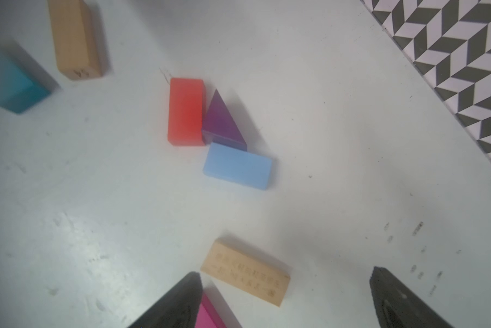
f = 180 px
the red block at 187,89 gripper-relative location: left: 7.7 cm, up: 7.1 cm, forward: 12.1 cm
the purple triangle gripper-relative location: left: 4.4 cm, up: 4.2 cm, forward: 9.6 cm
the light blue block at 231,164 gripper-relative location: left: 3.5 cm, up: 1.5 cm, forward: 8.7 cm
